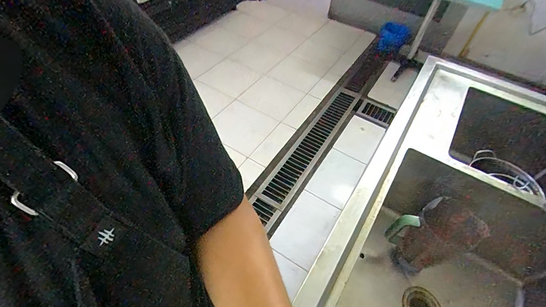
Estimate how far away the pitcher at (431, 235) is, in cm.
79.6
